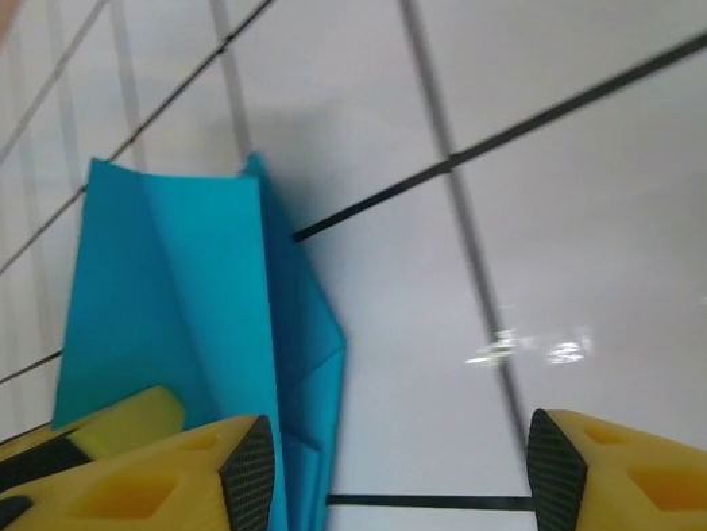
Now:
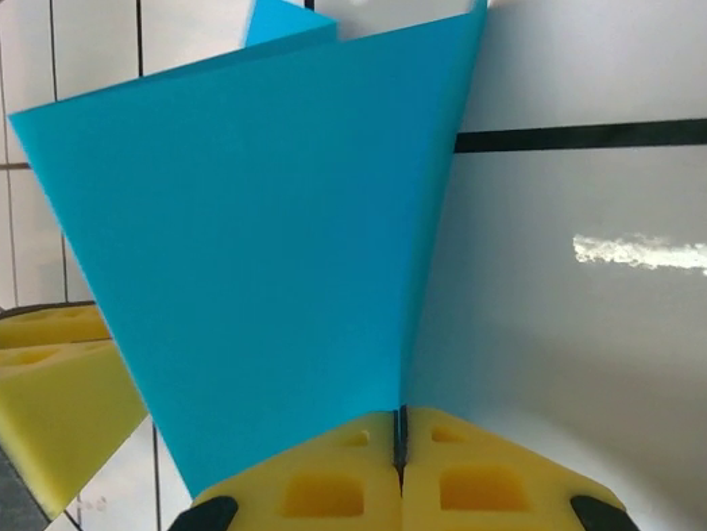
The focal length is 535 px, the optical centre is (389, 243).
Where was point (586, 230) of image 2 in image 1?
[400, 237]
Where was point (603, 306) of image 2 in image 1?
[417, 271]
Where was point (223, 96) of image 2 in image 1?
[205, 219]
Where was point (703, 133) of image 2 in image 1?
[428, 174]
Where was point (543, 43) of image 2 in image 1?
[359, 157]
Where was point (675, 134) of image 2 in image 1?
[418, 178]
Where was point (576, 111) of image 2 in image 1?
[380, 182]
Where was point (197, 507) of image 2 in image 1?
on the gripper
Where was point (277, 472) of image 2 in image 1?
on the gripper
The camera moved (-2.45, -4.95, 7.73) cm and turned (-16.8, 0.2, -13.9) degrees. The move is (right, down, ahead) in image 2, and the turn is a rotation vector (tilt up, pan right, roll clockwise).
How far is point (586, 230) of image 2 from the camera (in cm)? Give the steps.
Match in image 1: (400, 237)
Lens distortion: small
Without the rotation = (400, 237) rotated by (16.8, -0.2, 13.9) degrees = (419, 79)
Shift in x = 419 - 586 = -167 px
Pixels from centre = 419 - 389 = 30 px
Depth = (focal length * move right - pixels from centre * move ahead) / shift = (535 * (-2.45) - 30 * 7.73) / (-167) = (-1310.75 - 231.9) / (-167) = -1542.65 / (-167) = 9.2 cm
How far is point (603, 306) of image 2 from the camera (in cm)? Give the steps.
Match in image 1: (417, 271)
Lens distortion: small
Without the rotation = (417, 271) rotated by (16.8, -0.2, 13.9) degrees = (428, 119)
Shift in y = 119 - 306 = -187 px
Pixels from centre = 119 - 243 = -124 px
Depth = (focal length * move down - pixels from centre * move ahead) / shift = (535 * (-4.95) - (-124) * 7.73) / (-187) = (-2648.25 - (-958.52)) / (-187) = -1689.73 / (-187) = 9.0 cm
